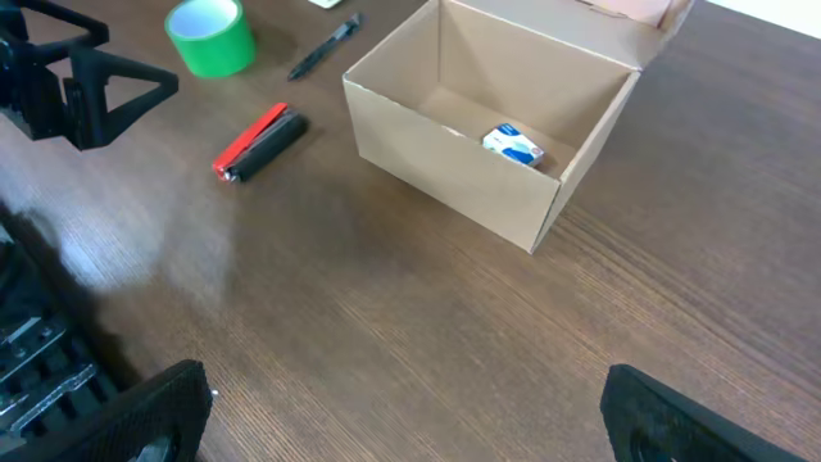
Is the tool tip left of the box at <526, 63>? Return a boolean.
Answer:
true
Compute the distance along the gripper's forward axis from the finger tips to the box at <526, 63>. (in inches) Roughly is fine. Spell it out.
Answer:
thirteen inches
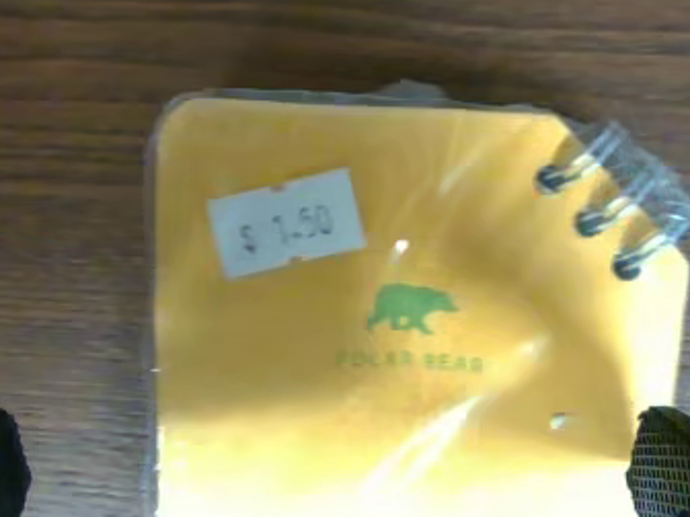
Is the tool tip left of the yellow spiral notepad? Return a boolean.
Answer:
true
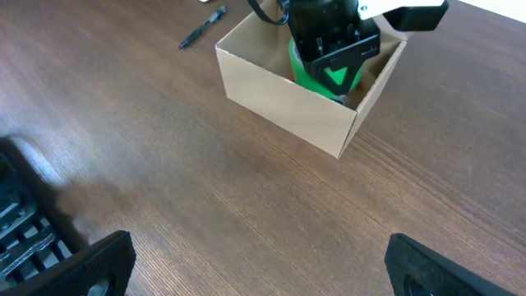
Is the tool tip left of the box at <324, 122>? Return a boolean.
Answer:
true
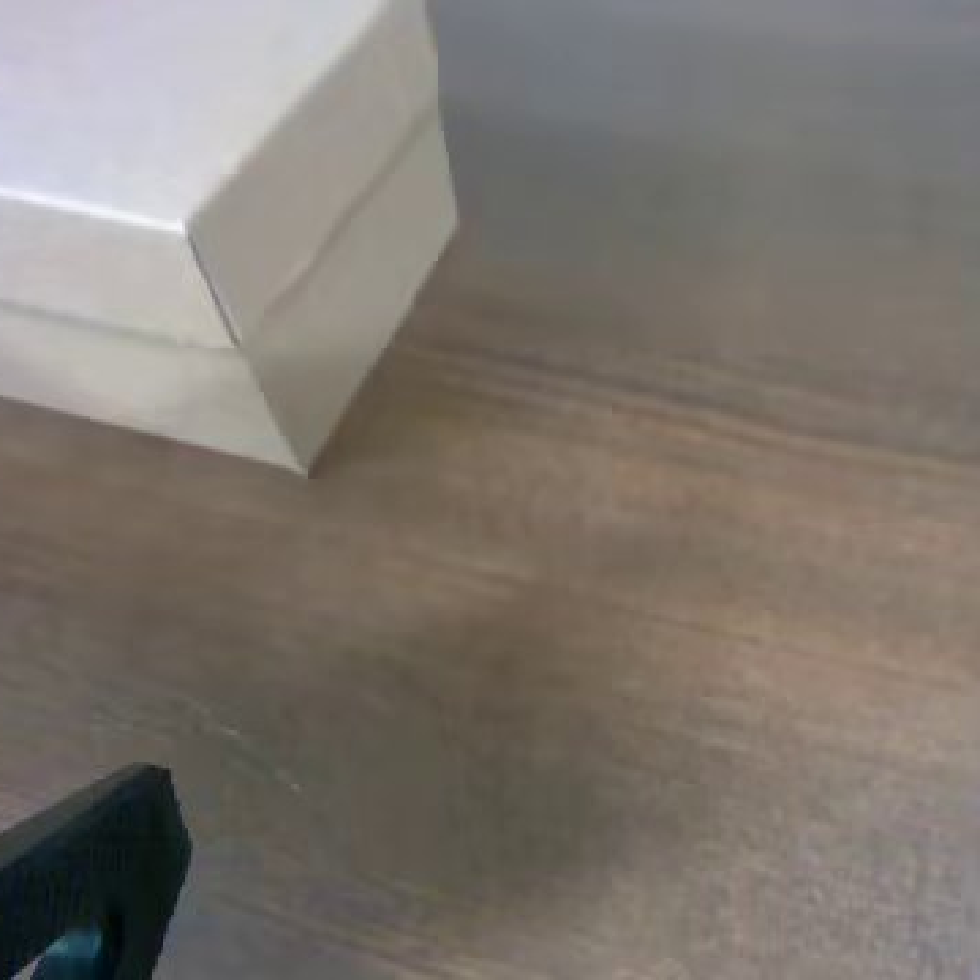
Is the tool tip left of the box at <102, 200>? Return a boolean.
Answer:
false
